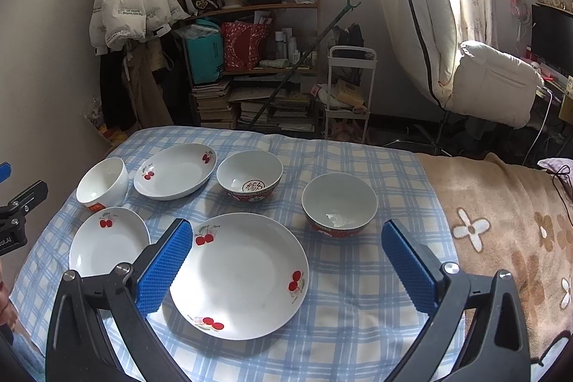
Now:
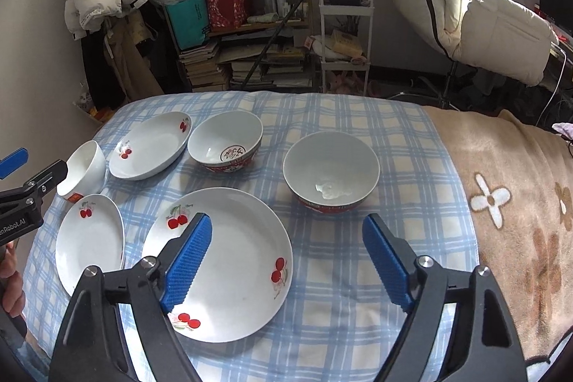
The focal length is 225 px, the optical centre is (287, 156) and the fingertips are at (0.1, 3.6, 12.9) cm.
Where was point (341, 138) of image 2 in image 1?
[348, 179]
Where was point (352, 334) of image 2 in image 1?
[356, 333]
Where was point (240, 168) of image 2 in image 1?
[262, 199]
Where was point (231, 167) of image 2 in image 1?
[255, 197]
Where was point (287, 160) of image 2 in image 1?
[304, 194]
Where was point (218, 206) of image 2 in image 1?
[242, 229]
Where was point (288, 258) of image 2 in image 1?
[304, 270]
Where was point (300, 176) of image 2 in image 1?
[315, 207]
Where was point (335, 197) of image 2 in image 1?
[341, 225]
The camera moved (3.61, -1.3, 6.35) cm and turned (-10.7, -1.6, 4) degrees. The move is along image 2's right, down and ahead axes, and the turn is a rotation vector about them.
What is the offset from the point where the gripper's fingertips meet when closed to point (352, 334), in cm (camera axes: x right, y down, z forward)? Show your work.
Match in image 1: (356, 333)
Lens distortion: large, but it has little effect on this depth
Corrected for the turn = (356, 333) rotated by (10.7, 1.6, -4) degrees = (364, 270)
Shift in y = 270 − 334 = -64 px
Pixels from centre = 270 − 156 = 114 px
Depth = (focal length × move down − pixels from centre × move ahead) ÷ shift = (225 × (-1.3) − 114 × 6.35) ÷ (-64) = (-292.5 − 723.9) ÷ (-64) = -1016.4 ÷ (-64) = 15.9 cm
Right of the camera ≈ 6.3 cm
Down from the camera ≈ 17.2 cm
From the fingertips = (right, down, depth) − fingertips = (6.3, 17.2, 15.9) − (0.1, 3.6, 12.9) = (6.2, 13.6, 3.0) cm
Between the fingers? no
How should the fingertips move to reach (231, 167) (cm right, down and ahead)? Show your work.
Match in image 1: (255, 197)
Lens distortion: small
Corrected for the turn = (255, 197) rotated by (10.7, 1.6, -4) degrees = (263, 156)
Shift in x = 263 − 231 = 32 px
Pixels from centre = 263 − 287 = -24 px
Depth = (focal length × move right − pixels from centre × move ahead) ÷ shift = (225 × 3.61 − (-24) × 6.35) ÷ 32 = (812.25 − (-152.4)) ÷ 32 = 964.65 ÷ 32 = 30.1 cm
Right of the camera ≈ -7.6 cm
Down from the camera ≈ 1.6 cm
From the fingertips = (right, down, depth) − fingertips = (-7.6, 1.6, 30.1) − (0.1, 3.6, 12.9) = (-7.7, -2.0, 17.2) cm
Between the fingers? no
